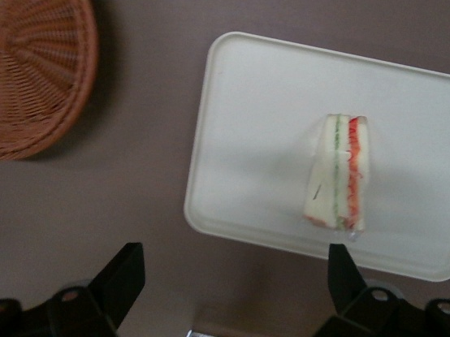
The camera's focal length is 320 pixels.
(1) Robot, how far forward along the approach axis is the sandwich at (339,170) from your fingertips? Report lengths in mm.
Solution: About 243mm.
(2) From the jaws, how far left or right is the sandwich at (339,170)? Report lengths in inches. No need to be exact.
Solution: 4in to the right.
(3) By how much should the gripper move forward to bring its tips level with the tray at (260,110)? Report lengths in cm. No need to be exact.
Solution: About 25cm.
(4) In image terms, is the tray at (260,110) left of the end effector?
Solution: No.
